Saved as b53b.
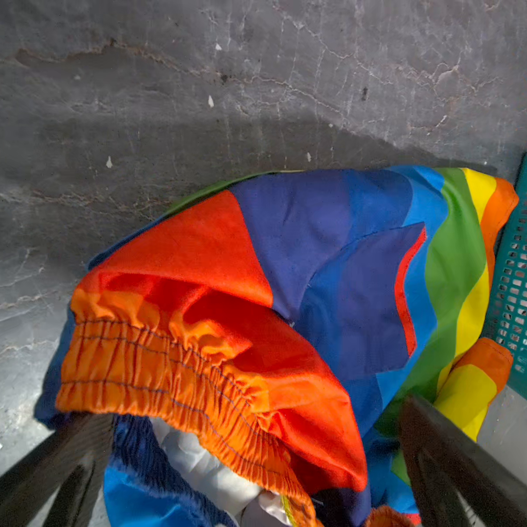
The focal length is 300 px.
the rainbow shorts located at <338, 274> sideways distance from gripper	Right by 62 mm
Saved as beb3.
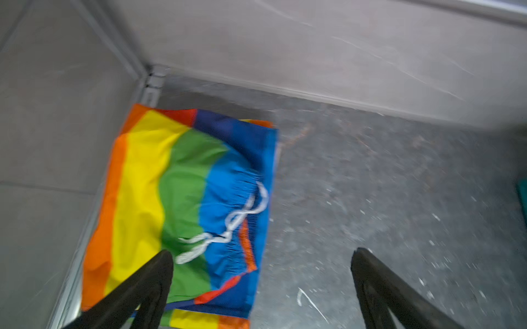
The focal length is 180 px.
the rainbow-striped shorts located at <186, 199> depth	254 mm
